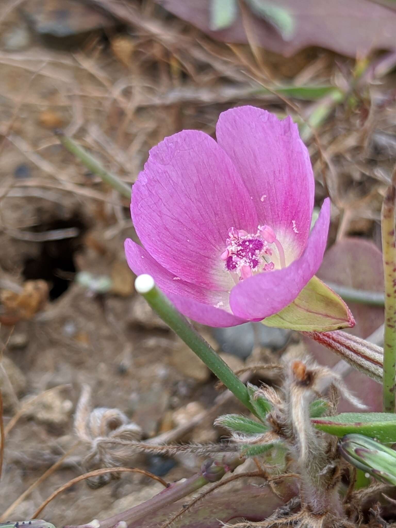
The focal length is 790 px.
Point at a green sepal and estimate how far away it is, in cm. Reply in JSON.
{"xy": [313, 311], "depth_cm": 11.0}
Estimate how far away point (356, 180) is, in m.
0.186
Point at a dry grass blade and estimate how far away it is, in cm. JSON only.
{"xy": [95, 475], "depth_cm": 11.8}
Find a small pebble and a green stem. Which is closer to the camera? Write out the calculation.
Small pebble: at (246, 338), depth ≈ 15.6 cm
Green stem: at (193, 339), depth ≈ 10.0 cm
Depths: 10.0 < 15.6
Answer: green stem
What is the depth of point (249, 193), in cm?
12.4
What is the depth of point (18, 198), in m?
0.189
